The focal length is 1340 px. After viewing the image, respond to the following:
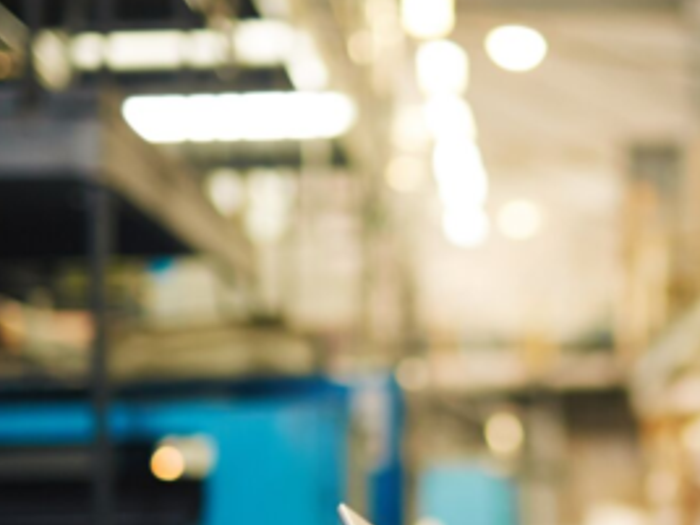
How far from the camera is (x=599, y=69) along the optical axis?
77.4 ft

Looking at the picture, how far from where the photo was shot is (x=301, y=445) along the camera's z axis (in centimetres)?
388

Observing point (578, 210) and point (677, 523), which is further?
point (578, 210)

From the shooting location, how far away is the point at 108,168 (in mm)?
3413

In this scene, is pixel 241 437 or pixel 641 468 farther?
pixel 641 468

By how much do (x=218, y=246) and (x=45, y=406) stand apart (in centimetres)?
85

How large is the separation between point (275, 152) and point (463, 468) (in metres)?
13.2

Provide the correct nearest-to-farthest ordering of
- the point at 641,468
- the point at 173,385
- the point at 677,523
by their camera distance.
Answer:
the point at 173,385
the point at 677,523
the point at 641,468

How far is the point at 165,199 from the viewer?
393cm

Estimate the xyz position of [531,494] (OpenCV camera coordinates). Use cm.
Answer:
(360, 463, 2638)

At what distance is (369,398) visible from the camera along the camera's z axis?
283 inches

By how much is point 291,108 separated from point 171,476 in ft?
6.93

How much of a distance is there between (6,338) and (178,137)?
2339 millimetres

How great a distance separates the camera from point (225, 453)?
389cm

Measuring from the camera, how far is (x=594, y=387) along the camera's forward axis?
24929 mm

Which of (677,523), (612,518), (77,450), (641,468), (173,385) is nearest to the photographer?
(77,450)

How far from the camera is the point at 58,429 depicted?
3.92 metres

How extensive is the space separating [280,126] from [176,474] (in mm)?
2123

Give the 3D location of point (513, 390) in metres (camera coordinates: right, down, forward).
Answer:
(3.06, 2.40, 25.08)

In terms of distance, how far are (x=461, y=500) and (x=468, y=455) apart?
18.0 ft

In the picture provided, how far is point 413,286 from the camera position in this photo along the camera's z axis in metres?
10.8

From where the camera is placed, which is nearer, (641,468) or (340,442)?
(340,442)

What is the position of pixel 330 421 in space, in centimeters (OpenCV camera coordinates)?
(-6, 46, 391)
